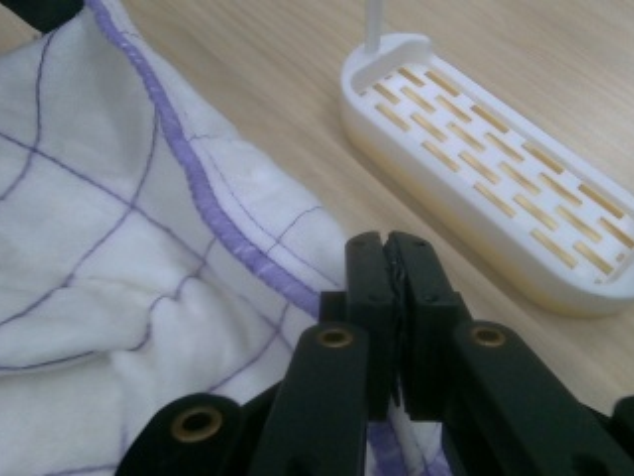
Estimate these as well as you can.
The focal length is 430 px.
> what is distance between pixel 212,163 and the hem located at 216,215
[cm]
2.0 centimeters.
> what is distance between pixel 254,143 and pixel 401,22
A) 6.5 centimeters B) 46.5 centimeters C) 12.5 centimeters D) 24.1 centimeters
C
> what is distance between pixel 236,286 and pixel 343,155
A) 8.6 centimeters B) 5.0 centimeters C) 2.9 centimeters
A
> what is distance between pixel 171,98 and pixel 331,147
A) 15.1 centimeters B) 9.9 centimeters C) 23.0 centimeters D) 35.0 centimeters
B
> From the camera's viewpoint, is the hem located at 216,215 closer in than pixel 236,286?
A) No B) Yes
B
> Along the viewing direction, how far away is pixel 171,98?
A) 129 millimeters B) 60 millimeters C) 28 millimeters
A
